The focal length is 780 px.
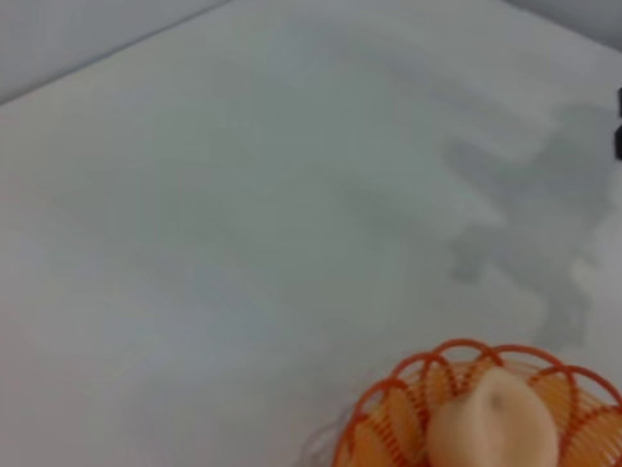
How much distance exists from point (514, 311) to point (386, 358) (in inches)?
4.16

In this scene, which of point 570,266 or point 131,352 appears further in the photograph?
point 570,266

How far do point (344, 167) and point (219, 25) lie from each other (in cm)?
21.2

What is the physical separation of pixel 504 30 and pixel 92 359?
614 mm

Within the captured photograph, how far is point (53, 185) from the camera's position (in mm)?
475

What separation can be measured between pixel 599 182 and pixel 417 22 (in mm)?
264

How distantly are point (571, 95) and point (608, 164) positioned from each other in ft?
0.358

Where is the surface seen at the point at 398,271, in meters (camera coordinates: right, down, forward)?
(0.055, 0.024, 0.496)

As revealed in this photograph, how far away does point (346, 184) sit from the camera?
0.555 m

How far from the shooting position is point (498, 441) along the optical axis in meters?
0.359

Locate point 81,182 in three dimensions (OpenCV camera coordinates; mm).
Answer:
(-144, -32, 482)

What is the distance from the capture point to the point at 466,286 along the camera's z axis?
502 mm

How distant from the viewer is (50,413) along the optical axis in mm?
356

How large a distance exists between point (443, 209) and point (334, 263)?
11.3 cm

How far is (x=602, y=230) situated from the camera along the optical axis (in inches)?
23.22

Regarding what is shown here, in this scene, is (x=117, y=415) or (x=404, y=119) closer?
(x=117, y=415)

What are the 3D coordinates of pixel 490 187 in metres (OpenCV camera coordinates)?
(0.134, -0.034, 0.596)

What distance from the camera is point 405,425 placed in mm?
385

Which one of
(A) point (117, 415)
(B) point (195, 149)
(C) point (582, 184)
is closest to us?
(A) point (117, 415)

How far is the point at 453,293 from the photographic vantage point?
494 millimetres

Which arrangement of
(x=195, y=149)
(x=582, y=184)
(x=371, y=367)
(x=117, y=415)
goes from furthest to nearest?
(x=582, y=184)
(x=195, y=149)
(x=371, y=367)
(x=117, y=415)

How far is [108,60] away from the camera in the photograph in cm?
60.0

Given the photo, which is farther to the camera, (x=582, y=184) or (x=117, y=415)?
(x=582, y=184)
